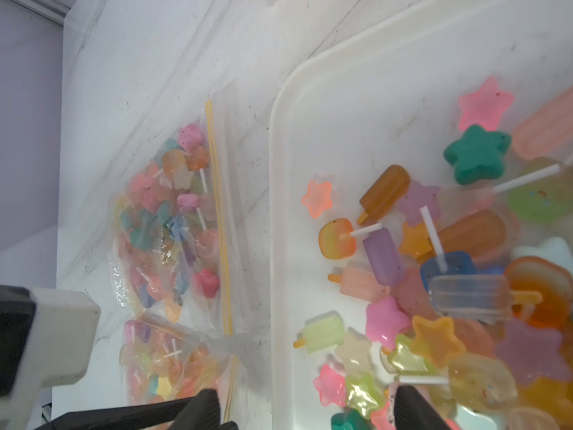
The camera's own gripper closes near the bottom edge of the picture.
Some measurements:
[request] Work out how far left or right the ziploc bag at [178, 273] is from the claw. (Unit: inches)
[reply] left by 4.5
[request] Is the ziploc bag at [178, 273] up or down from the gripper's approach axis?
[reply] down
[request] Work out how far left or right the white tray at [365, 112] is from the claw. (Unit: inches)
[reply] right by 1.3
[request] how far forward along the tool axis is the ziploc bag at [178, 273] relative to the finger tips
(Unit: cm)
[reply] 15.6
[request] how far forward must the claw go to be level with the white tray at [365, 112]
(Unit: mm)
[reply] 109
